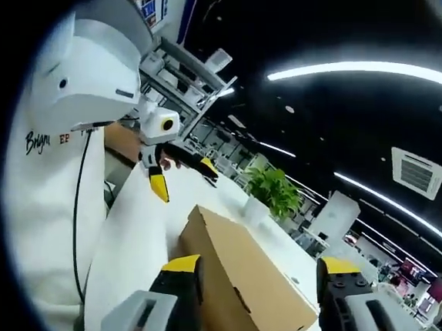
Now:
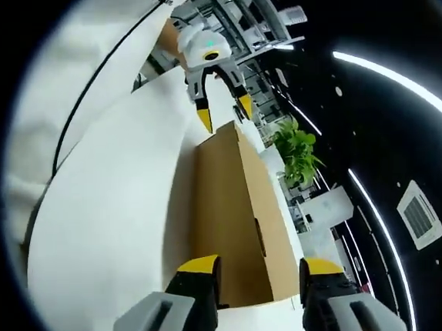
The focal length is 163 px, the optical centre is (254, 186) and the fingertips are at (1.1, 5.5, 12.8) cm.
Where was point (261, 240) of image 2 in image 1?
[242, 302]
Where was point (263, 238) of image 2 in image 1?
[244, 300]
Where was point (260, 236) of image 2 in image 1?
[241, 299]
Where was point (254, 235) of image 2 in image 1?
[237, 300]
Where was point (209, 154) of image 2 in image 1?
[190, 239]
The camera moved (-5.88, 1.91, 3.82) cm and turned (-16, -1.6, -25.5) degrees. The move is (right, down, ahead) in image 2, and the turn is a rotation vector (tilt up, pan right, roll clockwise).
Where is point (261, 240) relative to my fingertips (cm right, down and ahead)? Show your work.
Same point in image 1: (242, 302)
Lens distortion: too large to triangulate
Depth: about 14.4 cm
Right of the camera: about 0.6 cm
Down from the camera: about 5.0 cm
Offset = (right, down, depth) - fingertips = (0.6, 5.0, 14.4) - (1.1, 5.5, 12.8) = (-0.5, -0.5, 1.6) cm
Between the fingers? no
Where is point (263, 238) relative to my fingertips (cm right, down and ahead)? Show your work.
Same point in image 1: (244, 300)
Lens distortion: too large to triangulate
Depth: about 15.1 cm
Right of the camera: about 0.9 cm
Down from the camera: about 5.0 cm
Offset = (right, down, depth) - fingertips = (0.9, 5.0, 15.1) - (1.1, 5.5, 12.8) = (-0.2, -0.5, 2.3) cm
Between the fingers? no
